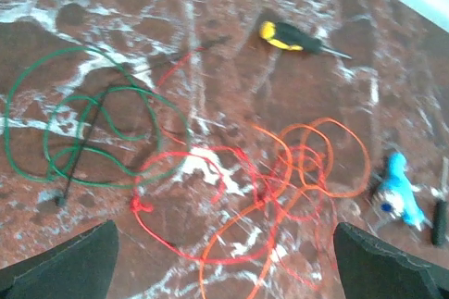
The small knot at (138,206): left or right of the hand?
(A) left
(B) right
Answer:
(A)
Is the gripper going to be short of the small knot at (138,206) even after moving 22cm in the direction it points?
(A) Yes
(B) No
Answer:
(B)
